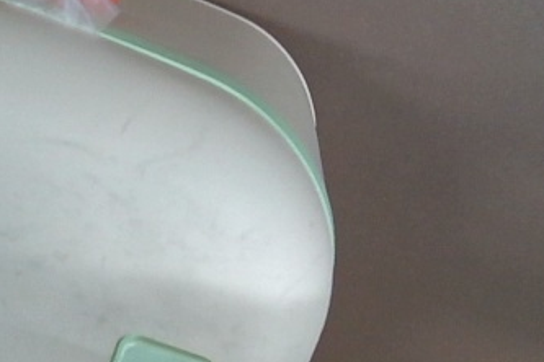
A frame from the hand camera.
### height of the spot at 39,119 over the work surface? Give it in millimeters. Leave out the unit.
183

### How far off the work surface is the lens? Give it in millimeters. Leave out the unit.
314

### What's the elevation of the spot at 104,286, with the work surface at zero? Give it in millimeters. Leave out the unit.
187

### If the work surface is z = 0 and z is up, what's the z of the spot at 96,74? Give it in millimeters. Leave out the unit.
174

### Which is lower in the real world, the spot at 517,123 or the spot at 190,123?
spot at 517,123

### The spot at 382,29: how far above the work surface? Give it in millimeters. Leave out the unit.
0

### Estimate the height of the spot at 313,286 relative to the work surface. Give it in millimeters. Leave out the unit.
173

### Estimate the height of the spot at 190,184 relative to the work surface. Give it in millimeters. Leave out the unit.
181

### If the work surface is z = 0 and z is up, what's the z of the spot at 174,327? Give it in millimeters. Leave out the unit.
186

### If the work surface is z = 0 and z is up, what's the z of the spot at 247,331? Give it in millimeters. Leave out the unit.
182

